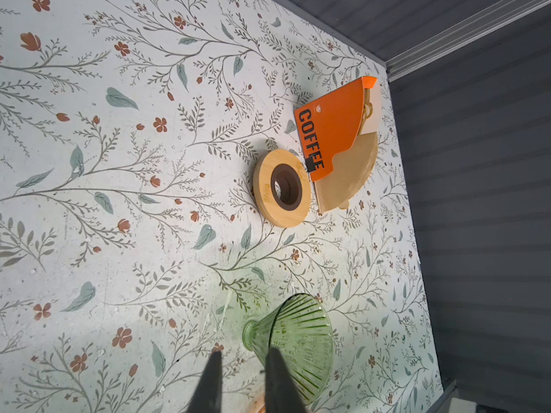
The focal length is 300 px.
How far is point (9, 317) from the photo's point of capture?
0.203 meters

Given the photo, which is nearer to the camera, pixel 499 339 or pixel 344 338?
pixel 344 338

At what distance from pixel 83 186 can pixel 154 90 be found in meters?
0.126

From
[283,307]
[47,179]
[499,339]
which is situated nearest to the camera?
[47,179]

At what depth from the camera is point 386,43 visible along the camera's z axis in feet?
2.413

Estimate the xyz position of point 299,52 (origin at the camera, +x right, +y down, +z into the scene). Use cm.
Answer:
(3.9, -24.9, 51.4)

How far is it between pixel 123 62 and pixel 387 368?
59.6 centimetres

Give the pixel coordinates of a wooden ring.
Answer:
(282, 188)

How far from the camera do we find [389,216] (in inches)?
25.77

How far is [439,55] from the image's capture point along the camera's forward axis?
74.7 centimetres

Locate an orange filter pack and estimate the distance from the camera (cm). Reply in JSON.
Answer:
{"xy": [338, 136], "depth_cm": 43.7}

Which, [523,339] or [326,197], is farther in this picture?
[523,339]

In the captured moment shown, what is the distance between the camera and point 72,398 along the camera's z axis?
0.224 meters

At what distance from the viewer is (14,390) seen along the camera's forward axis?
7.89 inches

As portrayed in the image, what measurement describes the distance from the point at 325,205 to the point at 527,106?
0.487 m

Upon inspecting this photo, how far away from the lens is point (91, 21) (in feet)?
0.893

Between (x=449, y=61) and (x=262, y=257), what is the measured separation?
66.2 centimetres

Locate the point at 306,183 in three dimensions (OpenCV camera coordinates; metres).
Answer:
(0.041, -0.031, 0.433)

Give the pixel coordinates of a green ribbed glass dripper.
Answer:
(301, 339)

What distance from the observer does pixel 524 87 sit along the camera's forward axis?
646 millimetres
